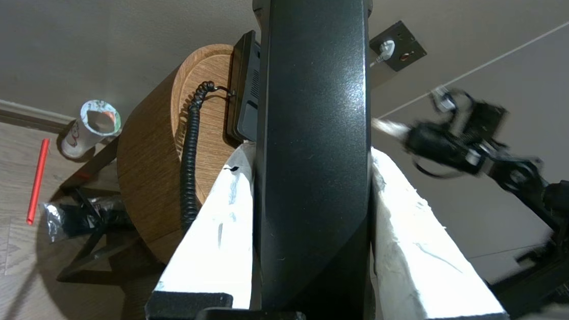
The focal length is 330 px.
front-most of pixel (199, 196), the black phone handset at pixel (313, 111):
the black phone handset at pixel (313, 111)
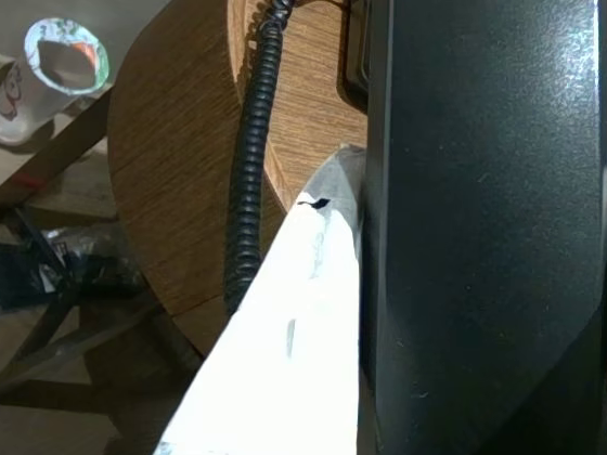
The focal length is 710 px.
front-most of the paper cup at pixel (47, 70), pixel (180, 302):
pixel (180, 302)
